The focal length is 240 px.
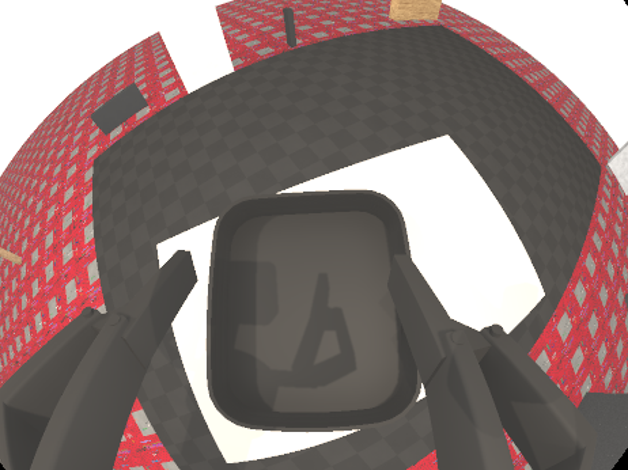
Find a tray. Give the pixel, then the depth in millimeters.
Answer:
[307, 313], 238 millimeters

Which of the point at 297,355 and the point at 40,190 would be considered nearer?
the point at 297,355

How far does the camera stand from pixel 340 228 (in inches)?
10.63

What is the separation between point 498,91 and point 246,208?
61.3 centimetres

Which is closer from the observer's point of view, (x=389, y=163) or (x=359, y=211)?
(x=359, y=211)

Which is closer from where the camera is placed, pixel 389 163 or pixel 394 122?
pixel 389 163

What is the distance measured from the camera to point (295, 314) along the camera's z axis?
0.238 meters

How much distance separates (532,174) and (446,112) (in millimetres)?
196

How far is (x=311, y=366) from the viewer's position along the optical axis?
21.8 cm

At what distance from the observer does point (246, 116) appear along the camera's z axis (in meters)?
0.351

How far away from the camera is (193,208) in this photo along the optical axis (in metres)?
0.292

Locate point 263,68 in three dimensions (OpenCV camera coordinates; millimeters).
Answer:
(-104, -343, 408)

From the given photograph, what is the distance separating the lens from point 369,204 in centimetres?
25.8

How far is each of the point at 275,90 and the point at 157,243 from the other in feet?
1.054

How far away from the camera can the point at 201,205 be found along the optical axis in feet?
0.960

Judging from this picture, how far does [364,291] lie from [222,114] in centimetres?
35.6

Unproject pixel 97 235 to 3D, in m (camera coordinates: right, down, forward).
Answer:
(-0.356, 0.005, 0.284)

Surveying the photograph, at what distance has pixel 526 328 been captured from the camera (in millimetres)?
214
